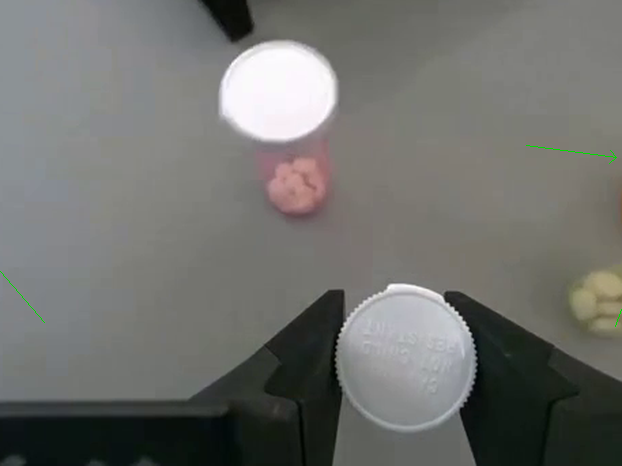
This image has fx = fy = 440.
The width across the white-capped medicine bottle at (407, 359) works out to 1.0 inches.
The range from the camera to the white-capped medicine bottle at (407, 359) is 3.2 inches.
